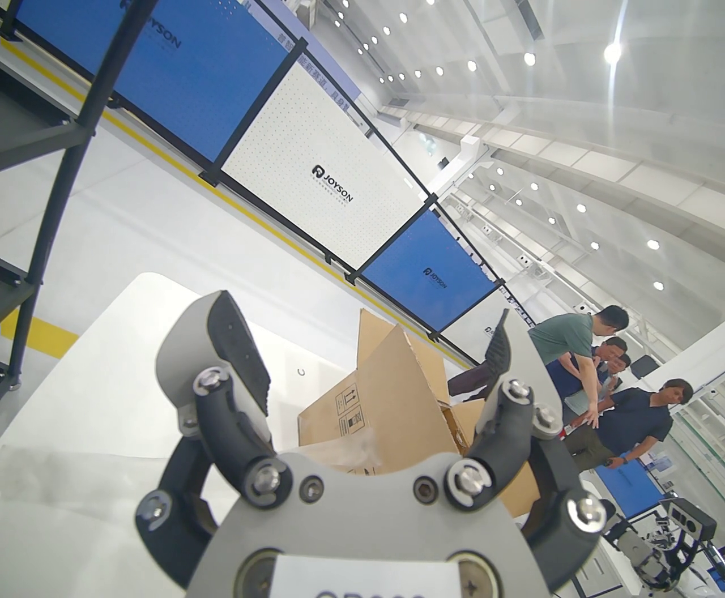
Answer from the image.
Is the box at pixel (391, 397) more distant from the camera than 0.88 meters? nope
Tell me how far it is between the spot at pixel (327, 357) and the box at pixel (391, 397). approx 1.41 meters
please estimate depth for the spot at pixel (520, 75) I'd say 4.63 meters.
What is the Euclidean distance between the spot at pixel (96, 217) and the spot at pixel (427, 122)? I'd say 6.74 meters.
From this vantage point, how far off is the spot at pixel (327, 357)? Looks like 1.71 meters.
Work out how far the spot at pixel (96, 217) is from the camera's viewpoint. It's roughly 1.10 meters from the lens.
